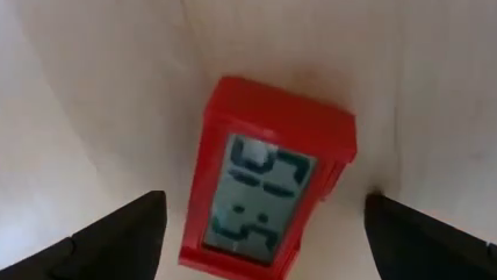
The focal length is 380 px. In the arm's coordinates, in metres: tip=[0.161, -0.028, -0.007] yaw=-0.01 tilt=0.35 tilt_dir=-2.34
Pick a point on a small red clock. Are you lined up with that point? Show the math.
Small red clock: pixel (268, 186)
Going straight down, the gripper lands at: (264, 208)
Error right in the picture ≈ 0.001 m
Error up in the picture ≈ 0.014 m
Picture right, in the arm's axes = (cos(yaw), sin(yaw)) = (cos(-0.01), sin(-0.01)) = (1.000, -0.010)
Picture up, in the arm's axes = (-sin(yaw), cos(yaw)) = (0.010, 1.000)
Move = error right × picture right + error up × picture up = 0.001 × (1.000, -0.010) + 0.014 × (0.010, 1.000) = (0.001, 0.014) m
New position = tip + move = (0.161, -0.028) + (0.001, 0.014) = (0.162, -0.014) m
Distance to move = √(0.001² + 0.014²) = 0.014 m
Lined up (within 0.02 m)? 0.014 < 0.02, so yes
